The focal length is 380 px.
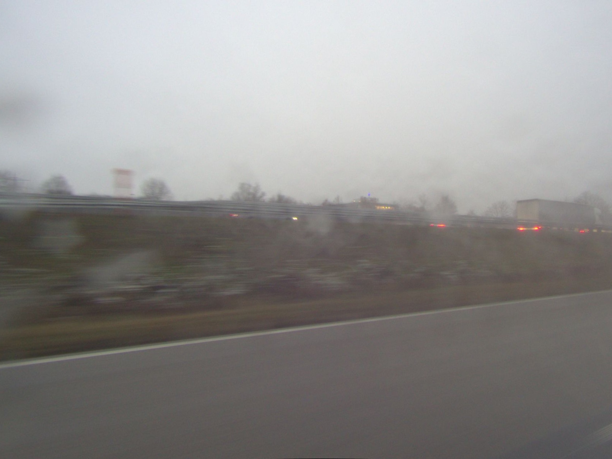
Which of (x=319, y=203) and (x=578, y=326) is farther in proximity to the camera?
(x=319, y=203)

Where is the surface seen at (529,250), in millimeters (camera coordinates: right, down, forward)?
(16382, 1480, 26811)

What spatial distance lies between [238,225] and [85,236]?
6131mm

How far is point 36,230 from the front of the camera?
46.5 ft

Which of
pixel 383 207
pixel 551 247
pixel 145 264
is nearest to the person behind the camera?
pixel 145 264

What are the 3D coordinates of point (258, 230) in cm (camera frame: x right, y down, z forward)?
(-224, 3, 1809)

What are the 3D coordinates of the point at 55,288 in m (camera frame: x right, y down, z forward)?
(-7.99, 1.80, 12.45)

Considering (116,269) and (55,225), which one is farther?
(55,225)

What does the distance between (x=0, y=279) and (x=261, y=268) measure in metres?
8.52

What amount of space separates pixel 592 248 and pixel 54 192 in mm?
38203

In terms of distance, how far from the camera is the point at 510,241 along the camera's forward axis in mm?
26914

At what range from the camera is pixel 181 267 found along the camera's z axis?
14.6 m

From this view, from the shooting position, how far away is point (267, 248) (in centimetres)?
1719

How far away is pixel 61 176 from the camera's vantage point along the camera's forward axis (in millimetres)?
17249

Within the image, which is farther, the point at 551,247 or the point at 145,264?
the point at 551,247

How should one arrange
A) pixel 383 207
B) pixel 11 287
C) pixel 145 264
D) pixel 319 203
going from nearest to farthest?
pixel 11 287, pixel 145 264, pixel 319 203, pixel 383 207

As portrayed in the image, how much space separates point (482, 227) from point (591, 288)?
17.6 meters

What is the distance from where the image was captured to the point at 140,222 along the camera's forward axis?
15952mm

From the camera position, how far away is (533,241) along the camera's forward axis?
2852 centimetres

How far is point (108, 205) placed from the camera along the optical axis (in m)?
18.4

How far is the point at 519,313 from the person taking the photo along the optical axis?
6.84 m

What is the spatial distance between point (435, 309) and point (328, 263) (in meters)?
10.6

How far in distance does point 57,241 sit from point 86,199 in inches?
103
